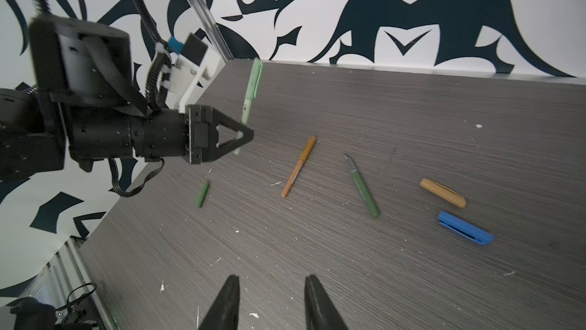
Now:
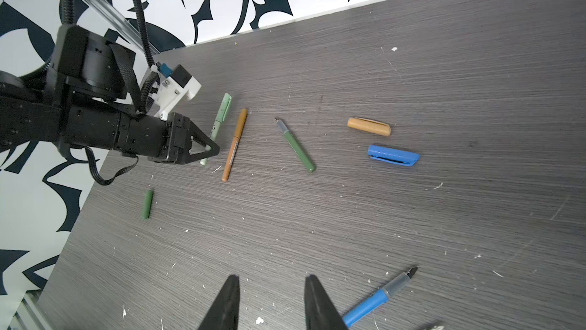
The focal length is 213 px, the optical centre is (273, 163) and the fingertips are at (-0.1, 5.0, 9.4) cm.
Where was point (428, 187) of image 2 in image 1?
[498, 271]
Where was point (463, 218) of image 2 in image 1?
[533, 313]
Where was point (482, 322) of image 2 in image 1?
out of view
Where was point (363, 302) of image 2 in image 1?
out of view
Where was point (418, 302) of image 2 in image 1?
out of view
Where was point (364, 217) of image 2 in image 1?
[424, 278]
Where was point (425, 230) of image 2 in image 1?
[489, 312]
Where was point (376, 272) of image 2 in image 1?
out of view
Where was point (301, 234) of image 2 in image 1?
[354, 273]
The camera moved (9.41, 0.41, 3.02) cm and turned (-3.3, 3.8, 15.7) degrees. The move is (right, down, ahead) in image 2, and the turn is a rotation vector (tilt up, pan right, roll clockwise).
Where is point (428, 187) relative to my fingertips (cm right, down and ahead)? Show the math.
Match in image 1: (498, 271)
Lens distortion: small
Corrected for the turn = (498, 271) rotated by (3.3, -3.8, -15.7) degrees = (483, 193)
Disparity in x = 483 - 428 = 55 px
Pixels from centre = 483 - 273 = 210 px
Depth = (focal length × move right - pixels from centre × move ahead) / disparity = (213 × 9.41 - 210 × 3.02) / 55 = (2004.33 - 634.2) / 55 = 1370.13 / 55 = 24.9 cm
Right of the camera ≈ 18.3 cm
Down from the camera ≈ 2.7 cm
Offset = (right, down, depth) - fingertips = (18.3, 2.7, 24.9) - (-0.1, 5.0, 9.4) = (18.4, -2.3, 15.5) cm
Between the fingers? no
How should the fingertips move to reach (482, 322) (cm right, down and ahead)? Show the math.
Match in image 1: out of view, so can't triangulate
Estimated depth ≈ 19.8 cm
Right of the camera ≈ 19.6 cm
Down from the camera ≈ 13.9 cm
Offset = (right, down, depth) - fingertips = (19.6, 13.9, 19.8) - (-0.1, 5.0, 9.4) = (19.7, 8.9, 10.4) cm
Between the fingers? no
